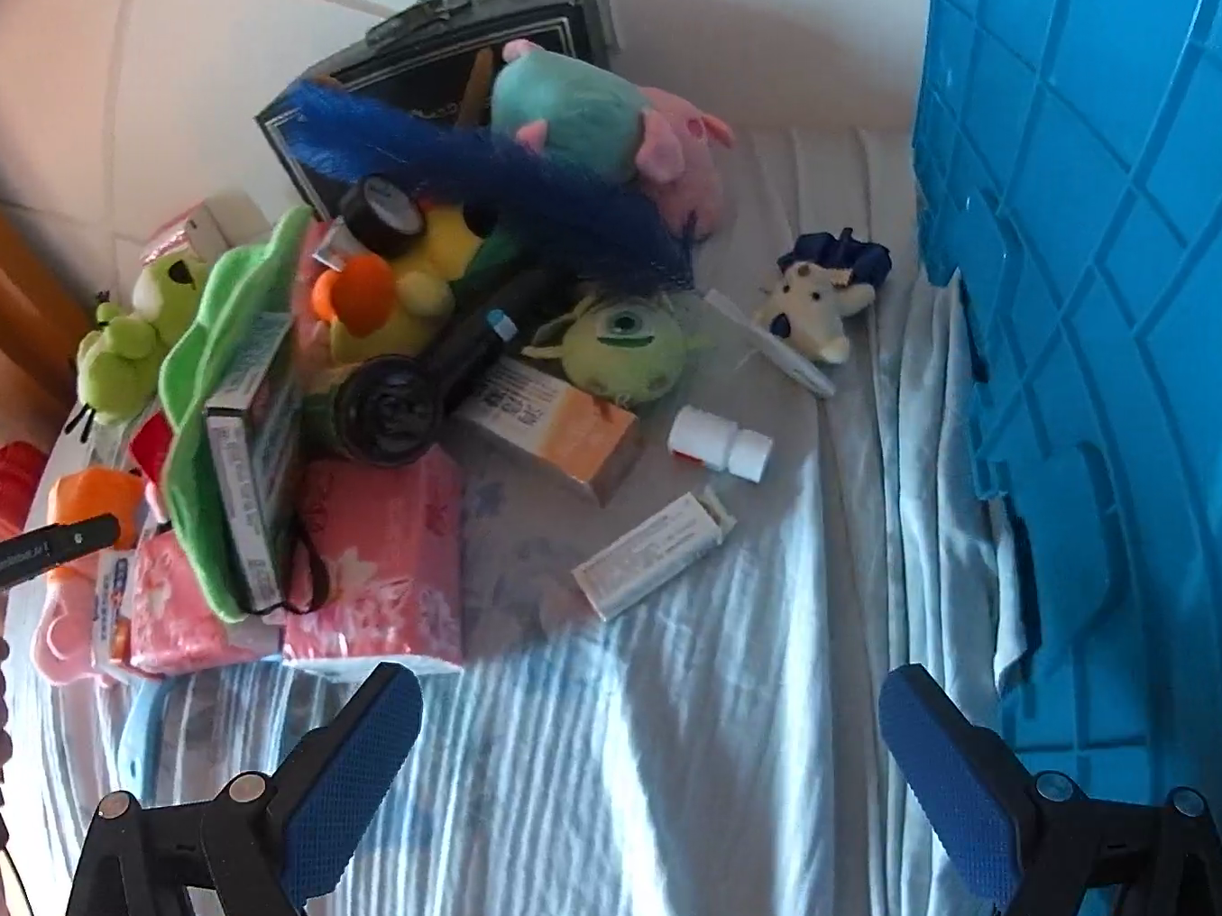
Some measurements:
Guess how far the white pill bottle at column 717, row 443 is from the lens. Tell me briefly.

I'd estimate 10.8 inches.

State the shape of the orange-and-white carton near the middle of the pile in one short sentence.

It is a rectangular box.

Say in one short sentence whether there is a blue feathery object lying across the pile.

Yes, a long blue feathery object lies across the top of the pile.

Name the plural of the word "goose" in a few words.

The plural is "geese".

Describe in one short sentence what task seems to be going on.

A gripper seems to be about to pick up or sort items from a cluttered pile.

